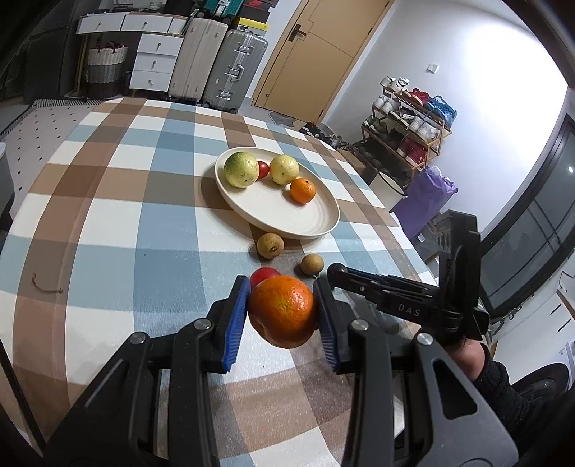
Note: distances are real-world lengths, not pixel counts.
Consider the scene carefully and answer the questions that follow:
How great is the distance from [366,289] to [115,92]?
209.9cm

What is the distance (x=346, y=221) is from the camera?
383 mm

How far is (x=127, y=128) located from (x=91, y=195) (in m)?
0.19

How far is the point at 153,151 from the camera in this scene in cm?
28.9

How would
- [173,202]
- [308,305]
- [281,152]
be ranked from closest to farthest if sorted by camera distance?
[308,305] < [173,202] < [281,152]

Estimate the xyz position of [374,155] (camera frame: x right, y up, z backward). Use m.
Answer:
(0.798, 0.596, -1.703)

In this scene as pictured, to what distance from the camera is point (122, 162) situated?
0.796 feet

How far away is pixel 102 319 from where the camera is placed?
0.397 feet

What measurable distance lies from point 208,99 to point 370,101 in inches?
64.68

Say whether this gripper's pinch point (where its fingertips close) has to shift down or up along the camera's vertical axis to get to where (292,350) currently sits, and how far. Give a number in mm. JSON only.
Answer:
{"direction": "down", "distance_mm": 81}

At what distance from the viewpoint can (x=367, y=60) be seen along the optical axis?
6.355 feet

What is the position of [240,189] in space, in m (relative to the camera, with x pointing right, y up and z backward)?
(-0.057, 0.050, -0.306)

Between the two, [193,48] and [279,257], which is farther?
[193,48]

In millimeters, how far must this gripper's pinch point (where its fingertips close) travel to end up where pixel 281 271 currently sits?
114

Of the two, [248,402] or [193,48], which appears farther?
[193,48]

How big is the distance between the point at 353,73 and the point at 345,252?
2.72 metres

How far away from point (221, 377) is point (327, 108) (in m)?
2.91

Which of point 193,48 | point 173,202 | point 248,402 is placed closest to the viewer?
point 248,402

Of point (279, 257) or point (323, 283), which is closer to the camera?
point (323, 283)

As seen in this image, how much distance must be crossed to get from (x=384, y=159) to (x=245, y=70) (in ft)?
4.45

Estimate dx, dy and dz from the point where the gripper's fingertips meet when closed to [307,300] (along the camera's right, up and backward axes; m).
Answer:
(0.013, -0.002, 0.027)

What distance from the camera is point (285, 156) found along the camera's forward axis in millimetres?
337

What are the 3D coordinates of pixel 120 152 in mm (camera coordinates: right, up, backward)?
(-238, 108, -253)

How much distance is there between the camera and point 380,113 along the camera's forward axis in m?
1.71

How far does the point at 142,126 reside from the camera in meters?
0.32

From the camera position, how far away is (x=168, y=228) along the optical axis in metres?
0.21

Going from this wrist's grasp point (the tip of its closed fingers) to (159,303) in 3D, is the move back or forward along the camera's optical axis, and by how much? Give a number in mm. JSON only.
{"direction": "forward", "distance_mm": 27}
